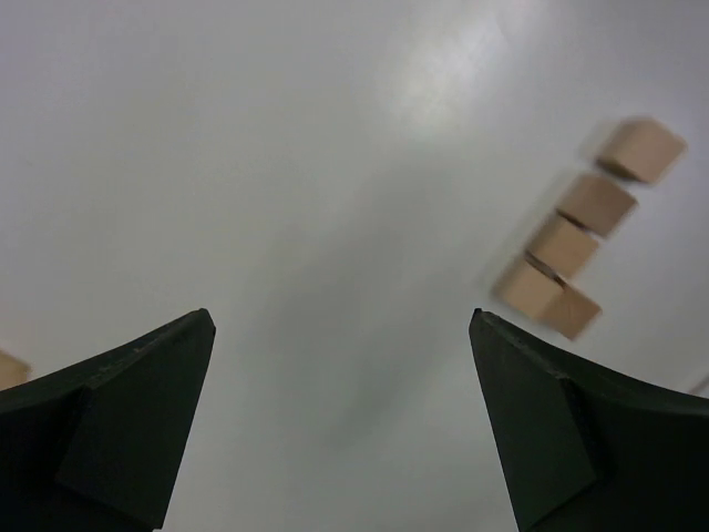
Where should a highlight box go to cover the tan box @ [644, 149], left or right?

Right

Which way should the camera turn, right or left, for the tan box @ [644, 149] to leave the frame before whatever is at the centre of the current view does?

Left

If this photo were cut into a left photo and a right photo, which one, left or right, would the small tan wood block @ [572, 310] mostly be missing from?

Left

